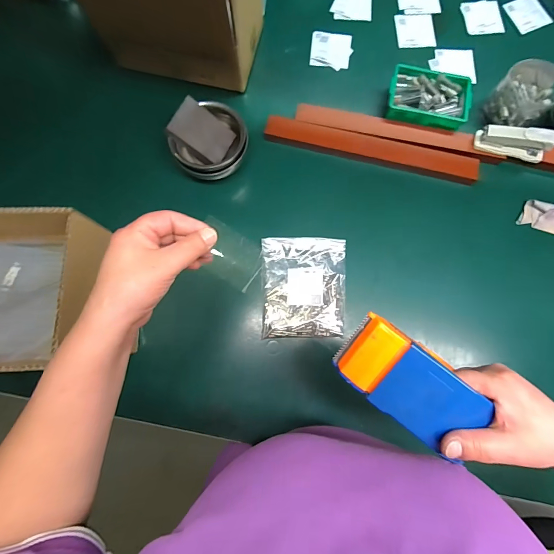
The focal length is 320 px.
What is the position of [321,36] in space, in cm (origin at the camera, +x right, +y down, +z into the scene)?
(9.5, -50.2, 63.0)

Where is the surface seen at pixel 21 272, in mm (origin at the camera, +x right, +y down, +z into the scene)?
(-355, -8, 462)

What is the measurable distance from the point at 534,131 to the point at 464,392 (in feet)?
1.704

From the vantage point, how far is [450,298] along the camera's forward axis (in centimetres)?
57.9

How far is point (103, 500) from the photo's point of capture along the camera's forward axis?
1.780 feet

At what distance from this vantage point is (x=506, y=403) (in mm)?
240

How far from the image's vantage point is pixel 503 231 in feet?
1.858

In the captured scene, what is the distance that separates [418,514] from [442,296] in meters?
0.449

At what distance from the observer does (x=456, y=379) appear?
247 millimetres

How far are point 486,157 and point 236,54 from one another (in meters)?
0.490

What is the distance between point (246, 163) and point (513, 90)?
19.39 inches

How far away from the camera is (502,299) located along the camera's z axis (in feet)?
1.865

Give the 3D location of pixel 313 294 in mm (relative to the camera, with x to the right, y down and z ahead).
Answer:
(62, 29, 529)

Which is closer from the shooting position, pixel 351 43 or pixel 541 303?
pixel 541 303

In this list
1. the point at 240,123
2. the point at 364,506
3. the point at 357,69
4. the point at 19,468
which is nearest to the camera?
the point at 364,506

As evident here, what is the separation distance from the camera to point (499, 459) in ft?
0.762

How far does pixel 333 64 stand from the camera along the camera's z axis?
0.620 meters

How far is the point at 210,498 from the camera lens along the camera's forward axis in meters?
0.238

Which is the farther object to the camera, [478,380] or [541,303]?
[541,303]

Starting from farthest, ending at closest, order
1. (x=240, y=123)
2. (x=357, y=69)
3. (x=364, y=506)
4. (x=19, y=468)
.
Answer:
(x=357, y=69) > (x=240, y=123) > (x=19, y=468) > (x=364, y=506)

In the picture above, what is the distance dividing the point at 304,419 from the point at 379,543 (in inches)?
12.78

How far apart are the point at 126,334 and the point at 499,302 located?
61.6 centimetres

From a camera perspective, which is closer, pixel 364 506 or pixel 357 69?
pixel 364 506
